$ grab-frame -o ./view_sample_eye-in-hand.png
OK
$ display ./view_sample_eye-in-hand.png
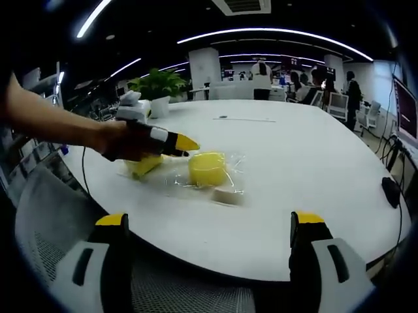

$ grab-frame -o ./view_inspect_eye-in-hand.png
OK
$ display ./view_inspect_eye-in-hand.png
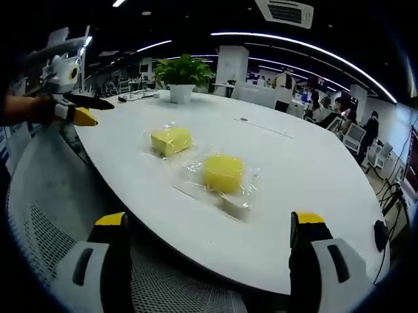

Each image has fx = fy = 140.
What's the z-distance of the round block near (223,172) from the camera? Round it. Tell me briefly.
Around 10 inches.
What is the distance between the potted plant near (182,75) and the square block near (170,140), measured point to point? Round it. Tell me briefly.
They're about 23 inches apart.
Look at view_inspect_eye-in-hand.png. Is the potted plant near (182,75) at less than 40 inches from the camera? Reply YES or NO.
YES
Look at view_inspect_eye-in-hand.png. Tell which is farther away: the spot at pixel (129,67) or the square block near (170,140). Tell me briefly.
It's the spot at pixel (129,67).
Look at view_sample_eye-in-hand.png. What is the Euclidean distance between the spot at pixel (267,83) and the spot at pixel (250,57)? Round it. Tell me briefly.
Approximately 147 inches.
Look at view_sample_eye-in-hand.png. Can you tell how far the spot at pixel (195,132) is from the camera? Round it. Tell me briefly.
Maybe 20 inches.
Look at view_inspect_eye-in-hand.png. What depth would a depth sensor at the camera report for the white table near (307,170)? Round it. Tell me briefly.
13 inches.
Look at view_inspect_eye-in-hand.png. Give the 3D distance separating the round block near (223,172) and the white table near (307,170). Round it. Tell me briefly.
I get 11 inches.
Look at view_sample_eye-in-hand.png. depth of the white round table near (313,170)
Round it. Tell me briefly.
Around 10 inches.
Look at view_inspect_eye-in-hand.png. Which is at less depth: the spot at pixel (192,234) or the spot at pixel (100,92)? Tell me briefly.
The spot at pixel (192,234) is closest.
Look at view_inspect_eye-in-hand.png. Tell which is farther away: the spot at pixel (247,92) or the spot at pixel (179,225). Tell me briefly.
the spot at pixel (247,92)
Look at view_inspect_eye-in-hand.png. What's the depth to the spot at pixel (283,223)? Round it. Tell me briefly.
Estimated at 7 inches.
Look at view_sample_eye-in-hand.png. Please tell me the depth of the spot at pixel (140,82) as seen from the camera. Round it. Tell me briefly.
27 inches, roughly.
